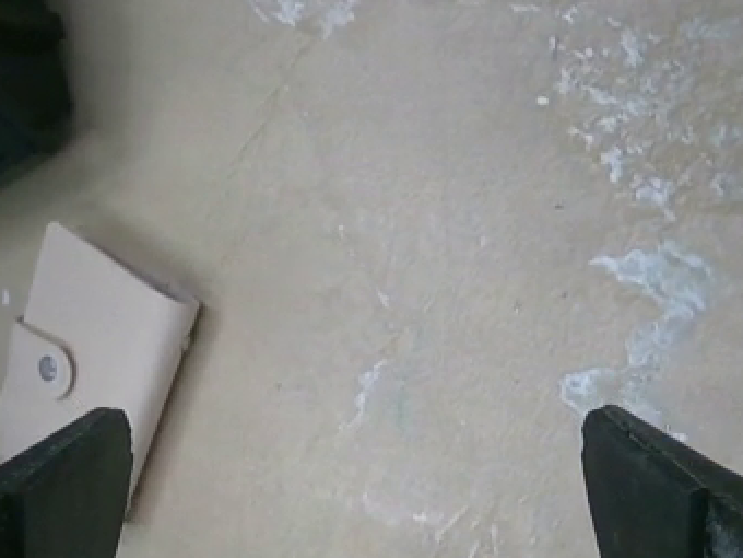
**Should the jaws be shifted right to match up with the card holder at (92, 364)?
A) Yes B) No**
B

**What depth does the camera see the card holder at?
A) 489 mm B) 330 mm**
B

